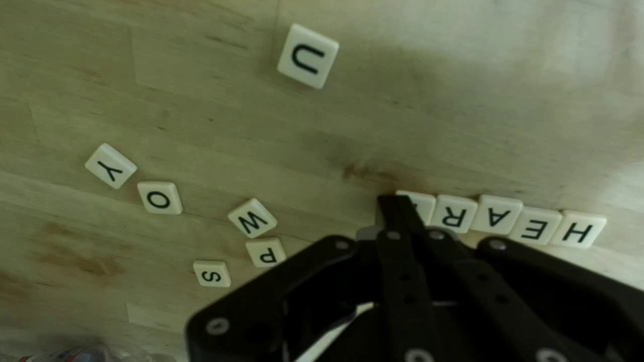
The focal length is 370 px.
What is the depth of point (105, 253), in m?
0.224
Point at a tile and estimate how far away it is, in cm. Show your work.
Position in the image: (309, 52)
Edges: (284, 46), (331, 66)
Apparent size = sqrt((331 - 284)**2 + (66 - 46)**2) = 51 px
True size ~ 1.9 cm
Depth = focal length * true size / apparent size = 370 * 1.9 / 51 = 13.8 cm
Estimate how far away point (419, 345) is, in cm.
7.2
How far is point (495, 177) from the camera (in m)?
0.162
